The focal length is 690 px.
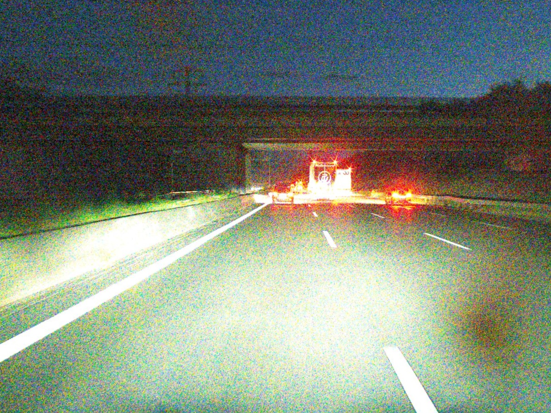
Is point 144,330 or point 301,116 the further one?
point 301,116

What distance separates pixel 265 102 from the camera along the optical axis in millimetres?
47948

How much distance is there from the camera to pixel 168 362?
6.22m

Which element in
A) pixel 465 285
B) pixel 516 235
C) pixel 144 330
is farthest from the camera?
pixel 516 235

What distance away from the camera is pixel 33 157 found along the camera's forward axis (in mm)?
80822

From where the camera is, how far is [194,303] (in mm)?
9519

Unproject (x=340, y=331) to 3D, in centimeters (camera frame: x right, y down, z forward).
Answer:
(71, 130, 757)

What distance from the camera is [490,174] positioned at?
69119 millimetres

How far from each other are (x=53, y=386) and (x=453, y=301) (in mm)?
5764

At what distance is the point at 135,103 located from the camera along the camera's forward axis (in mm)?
48153

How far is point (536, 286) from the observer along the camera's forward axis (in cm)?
1101

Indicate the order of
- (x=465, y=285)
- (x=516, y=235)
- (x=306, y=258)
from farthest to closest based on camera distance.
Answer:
(x=516, y=235) > (x=306, y=258) > (x=465, y=285)

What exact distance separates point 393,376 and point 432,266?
8.12 m

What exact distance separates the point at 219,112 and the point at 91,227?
35020mm

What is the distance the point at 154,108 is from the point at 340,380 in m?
44.3

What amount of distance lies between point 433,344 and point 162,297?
440 cm

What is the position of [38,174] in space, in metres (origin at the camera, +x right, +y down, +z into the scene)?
(-27.23, -3.50, 81.05)

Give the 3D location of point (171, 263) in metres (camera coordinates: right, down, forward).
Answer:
(-2.11, 1.11, 14.22)

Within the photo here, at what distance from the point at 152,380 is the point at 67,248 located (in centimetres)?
678

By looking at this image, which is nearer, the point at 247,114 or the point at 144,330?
the point at 144,330

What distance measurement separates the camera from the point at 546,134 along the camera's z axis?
50.2m

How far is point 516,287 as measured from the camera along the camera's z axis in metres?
10.9

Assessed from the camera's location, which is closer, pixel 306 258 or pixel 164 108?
pixel 306 258
